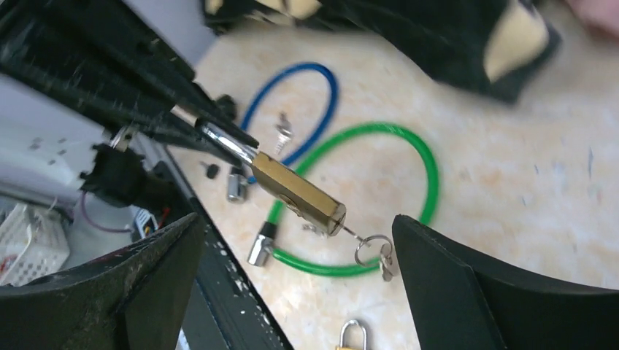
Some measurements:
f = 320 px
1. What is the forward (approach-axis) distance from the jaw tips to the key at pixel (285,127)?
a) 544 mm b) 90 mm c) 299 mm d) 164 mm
c
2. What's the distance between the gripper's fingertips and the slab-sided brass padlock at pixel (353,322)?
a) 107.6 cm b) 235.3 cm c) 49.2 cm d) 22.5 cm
d
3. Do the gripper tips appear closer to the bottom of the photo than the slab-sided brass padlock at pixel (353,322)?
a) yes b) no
b
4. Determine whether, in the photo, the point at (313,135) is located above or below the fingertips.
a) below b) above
b
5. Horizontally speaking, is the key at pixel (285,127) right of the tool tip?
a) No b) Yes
a
